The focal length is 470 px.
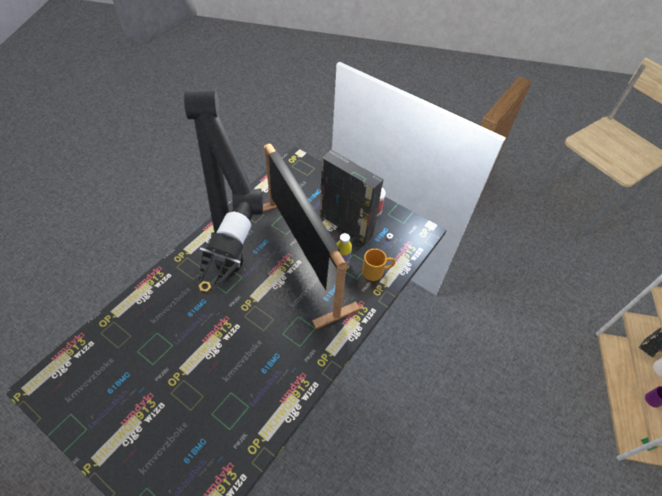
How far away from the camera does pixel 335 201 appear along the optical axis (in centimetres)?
164.4

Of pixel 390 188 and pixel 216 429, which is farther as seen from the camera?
pixel 390 188

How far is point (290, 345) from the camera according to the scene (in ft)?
4.80

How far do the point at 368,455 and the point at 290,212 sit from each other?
123.6 centimetres

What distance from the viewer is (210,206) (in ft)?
4.68

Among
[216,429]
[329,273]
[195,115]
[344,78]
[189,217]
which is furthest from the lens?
[189,217]

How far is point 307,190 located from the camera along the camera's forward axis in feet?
6.05

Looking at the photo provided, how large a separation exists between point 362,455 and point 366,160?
134.4cm

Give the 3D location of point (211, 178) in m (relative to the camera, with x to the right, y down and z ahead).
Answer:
(-0.343, -0.201, 1.354)

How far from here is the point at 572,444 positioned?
7.115 ft

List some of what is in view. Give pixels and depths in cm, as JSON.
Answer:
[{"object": "box", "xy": [349, 196], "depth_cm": 157.3}, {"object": "mug", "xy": [376, 260], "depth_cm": 163.5}]

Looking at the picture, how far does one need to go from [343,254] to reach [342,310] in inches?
7.22

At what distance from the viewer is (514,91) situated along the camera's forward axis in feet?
8.38

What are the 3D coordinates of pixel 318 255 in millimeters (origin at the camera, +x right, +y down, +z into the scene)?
(-38, 23, 1405)

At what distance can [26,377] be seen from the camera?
1370 mm

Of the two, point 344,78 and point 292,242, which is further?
point 344,78

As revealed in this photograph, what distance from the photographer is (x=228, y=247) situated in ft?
3.88

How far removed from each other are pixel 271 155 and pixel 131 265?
1.52 metres
